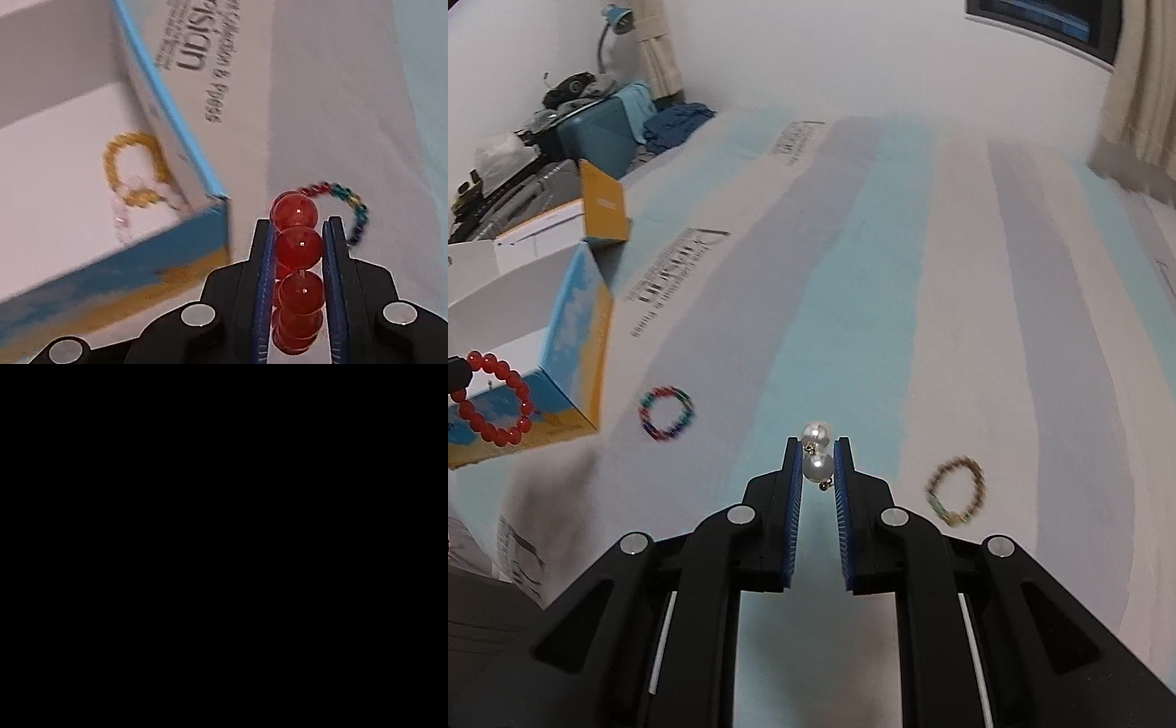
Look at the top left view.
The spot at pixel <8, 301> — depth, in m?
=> The spot at pixel <8, 301> sits about 0.202 m away.
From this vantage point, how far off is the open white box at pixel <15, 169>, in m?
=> 0.377 m, roughly.
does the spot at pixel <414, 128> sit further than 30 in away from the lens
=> no
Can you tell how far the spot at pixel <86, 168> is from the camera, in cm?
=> Its depth is about 37.7 cm.
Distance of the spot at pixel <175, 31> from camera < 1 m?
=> yes
